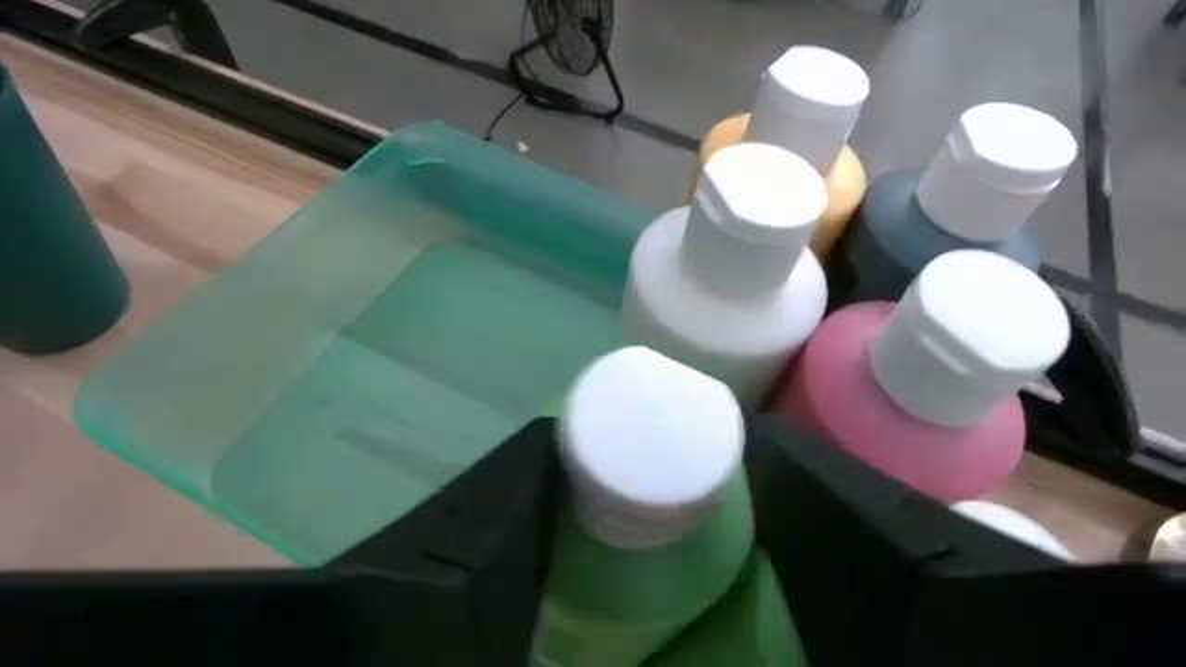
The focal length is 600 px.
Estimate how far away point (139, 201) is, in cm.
32.6
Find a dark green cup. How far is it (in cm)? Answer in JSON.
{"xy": [63, 280], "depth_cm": 24.7}
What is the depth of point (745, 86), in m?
2.06
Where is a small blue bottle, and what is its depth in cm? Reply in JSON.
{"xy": [957, 206], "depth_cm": 15.1}
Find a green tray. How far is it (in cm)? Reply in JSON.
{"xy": [401, 327], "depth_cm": 29.4}
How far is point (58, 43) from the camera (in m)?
0.39
